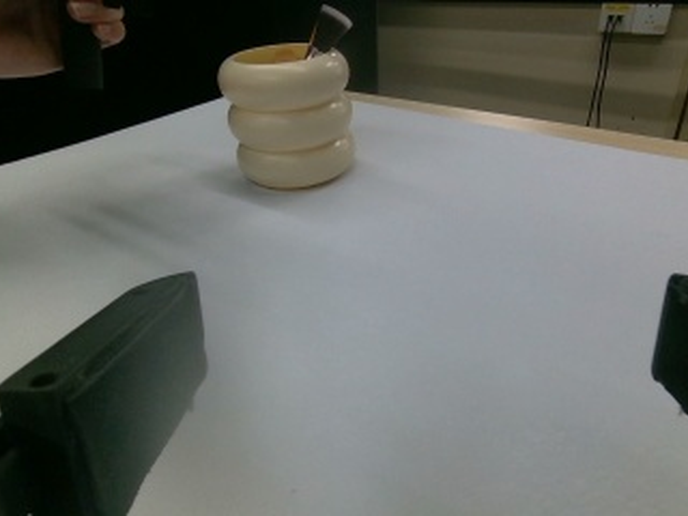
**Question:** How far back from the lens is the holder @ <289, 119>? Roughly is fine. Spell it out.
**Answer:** three hundred fifty-five millimetres

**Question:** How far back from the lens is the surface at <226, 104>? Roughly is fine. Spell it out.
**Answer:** six hundred twenty-five millimetres

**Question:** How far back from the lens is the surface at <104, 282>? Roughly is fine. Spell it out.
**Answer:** three hundred seven millimetres

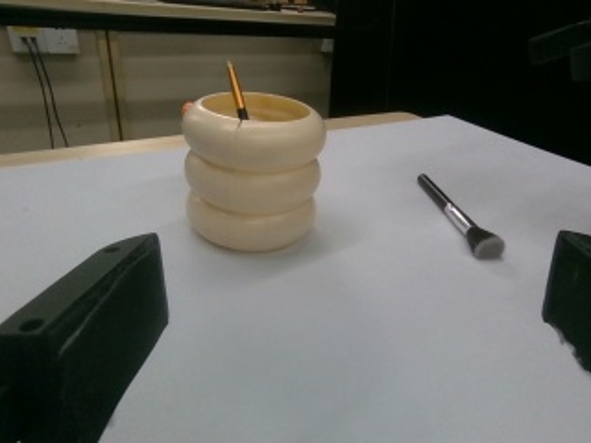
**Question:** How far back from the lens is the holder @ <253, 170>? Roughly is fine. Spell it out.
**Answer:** two hundred sixty-five millimetres

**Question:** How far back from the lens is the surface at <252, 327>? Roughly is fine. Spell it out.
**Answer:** two hundred forty millimetres

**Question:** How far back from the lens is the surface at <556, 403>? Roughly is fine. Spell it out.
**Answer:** two hundred eight millimetres

